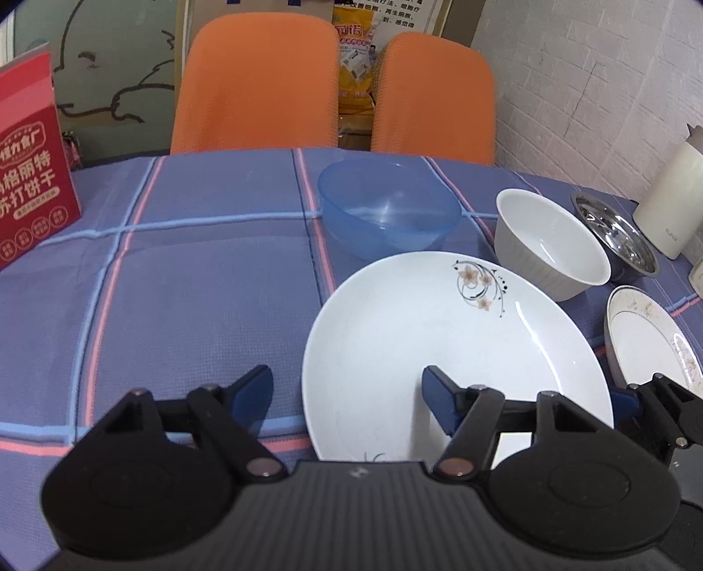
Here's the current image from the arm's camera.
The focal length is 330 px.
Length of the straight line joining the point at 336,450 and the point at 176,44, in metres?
1.265 m
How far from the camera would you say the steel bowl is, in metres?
0.318 m
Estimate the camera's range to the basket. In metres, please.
No basket visible
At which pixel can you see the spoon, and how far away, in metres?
Not visible
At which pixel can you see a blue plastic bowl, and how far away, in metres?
389,207, 0.263 m
